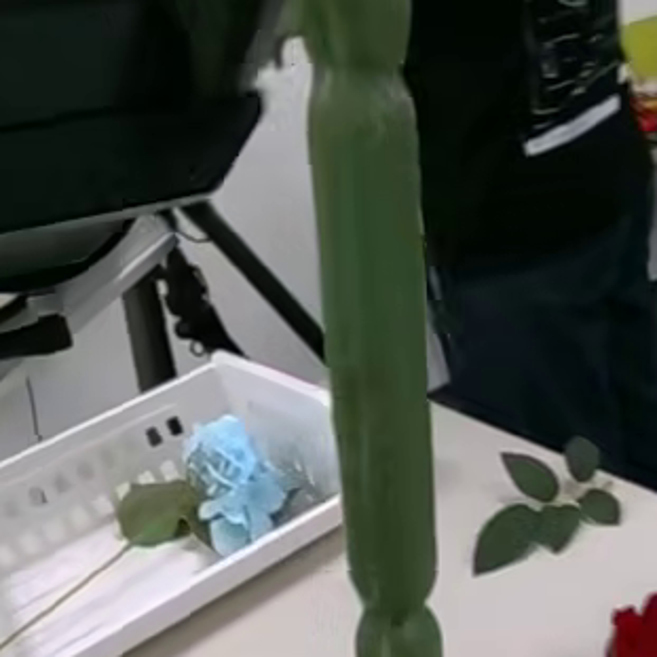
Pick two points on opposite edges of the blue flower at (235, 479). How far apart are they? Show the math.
Real span: about 6.7 cm
Edges: (202, 496), (269, 463)
Apparent span = sqrt((269 - 202)^2 + (496 - 463)^2) = 75 px
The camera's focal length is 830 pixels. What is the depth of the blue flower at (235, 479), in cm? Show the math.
Distance = focal length * real span / apparent span = 830 * 6.7 / 75 = 74.1 cm
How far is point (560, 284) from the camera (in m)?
1.03
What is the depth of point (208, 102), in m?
0.17
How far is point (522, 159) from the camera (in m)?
0.94
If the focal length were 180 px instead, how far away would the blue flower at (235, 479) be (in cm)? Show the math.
Distance = focal length * real span / apparent span = 180 * 6.7 / 75 = 16.1 cm
